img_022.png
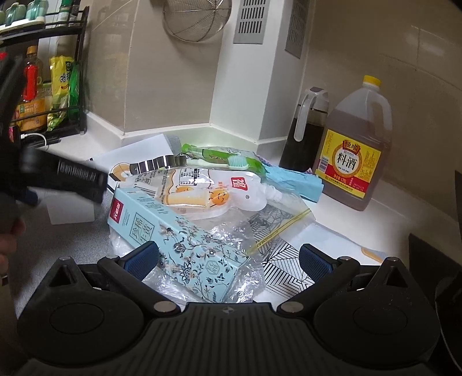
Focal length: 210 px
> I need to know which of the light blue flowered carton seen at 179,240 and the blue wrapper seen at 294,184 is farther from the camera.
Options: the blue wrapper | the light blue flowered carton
the blue wrapper
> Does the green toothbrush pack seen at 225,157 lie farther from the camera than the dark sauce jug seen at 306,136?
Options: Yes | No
No
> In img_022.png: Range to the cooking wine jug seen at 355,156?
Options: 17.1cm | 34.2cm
34.2cm
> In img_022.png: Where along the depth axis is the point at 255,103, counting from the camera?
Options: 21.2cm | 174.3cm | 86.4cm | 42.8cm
42.8cm
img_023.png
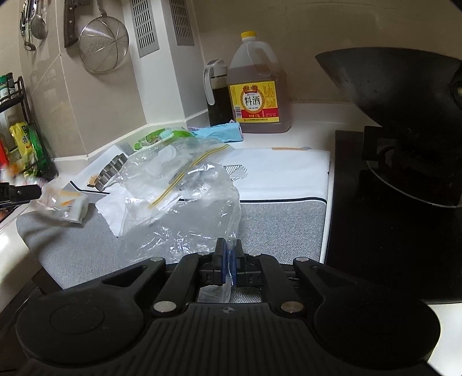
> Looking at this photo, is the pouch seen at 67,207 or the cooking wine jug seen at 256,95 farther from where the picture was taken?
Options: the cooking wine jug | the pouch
the cooking wine jug
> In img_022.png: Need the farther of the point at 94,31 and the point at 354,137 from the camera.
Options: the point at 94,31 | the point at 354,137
the point at 94,31
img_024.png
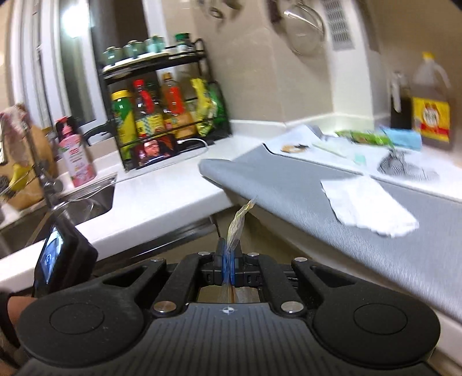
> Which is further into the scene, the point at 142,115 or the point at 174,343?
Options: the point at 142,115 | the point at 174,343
the point at 142,115
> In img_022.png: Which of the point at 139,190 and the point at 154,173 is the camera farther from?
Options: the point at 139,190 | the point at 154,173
the point at 154,173
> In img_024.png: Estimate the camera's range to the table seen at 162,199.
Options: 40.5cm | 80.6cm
40.5cm
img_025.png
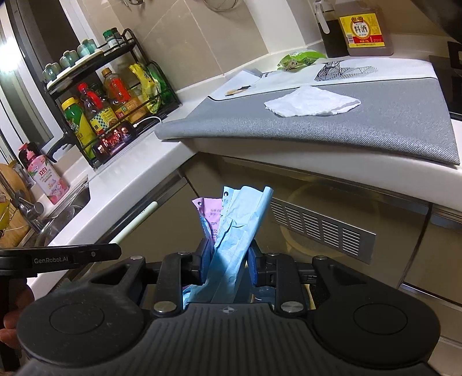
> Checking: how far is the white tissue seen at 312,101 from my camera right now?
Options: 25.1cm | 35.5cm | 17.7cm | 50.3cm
25.1cm
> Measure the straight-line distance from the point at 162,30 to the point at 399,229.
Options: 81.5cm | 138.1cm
81.5cm
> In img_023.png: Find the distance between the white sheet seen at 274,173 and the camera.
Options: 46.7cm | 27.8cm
27.8cm
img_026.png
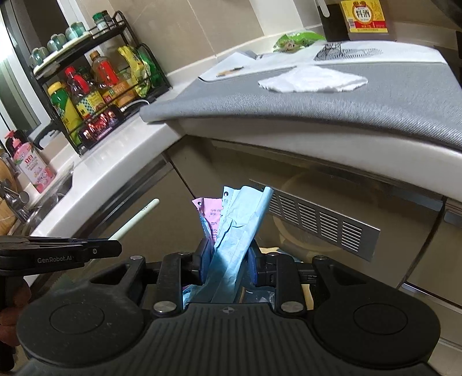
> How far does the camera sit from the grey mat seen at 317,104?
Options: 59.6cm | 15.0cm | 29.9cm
15.0cm
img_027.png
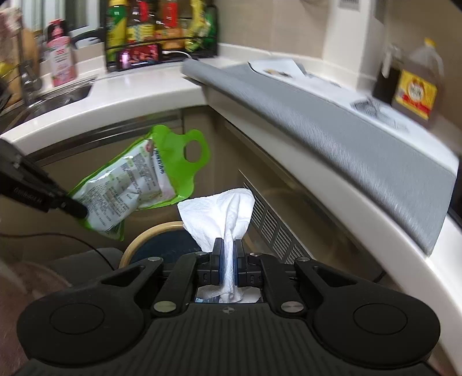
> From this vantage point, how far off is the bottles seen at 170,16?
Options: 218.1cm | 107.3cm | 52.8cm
52.8cm
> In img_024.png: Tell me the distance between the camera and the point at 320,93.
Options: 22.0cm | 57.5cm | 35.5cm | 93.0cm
57.5cm
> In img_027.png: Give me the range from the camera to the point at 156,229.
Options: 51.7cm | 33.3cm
51.7cm
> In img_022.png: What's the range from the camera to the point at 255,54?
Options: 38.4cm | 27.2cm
38.4cm
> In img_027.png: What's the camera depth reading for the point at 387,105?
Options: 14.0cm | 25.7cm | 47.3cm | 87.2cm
47.3cm
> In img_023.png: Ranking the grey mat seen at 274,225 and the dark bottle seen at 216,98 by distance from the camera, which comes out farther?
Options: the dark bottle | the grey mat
the dark bottle
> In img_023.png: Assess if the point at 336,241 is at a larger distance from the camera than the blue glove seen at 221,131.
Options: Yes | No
No
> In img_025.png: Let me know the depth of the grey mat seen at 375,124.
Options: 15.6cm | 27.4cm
15.6cm
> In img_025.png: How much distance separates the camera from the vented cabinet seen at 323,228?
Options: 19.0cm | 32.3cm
32.3cm
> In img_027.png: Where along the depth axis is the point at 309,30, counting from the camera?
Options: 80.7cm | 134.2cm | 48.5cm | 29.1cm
48.5cm
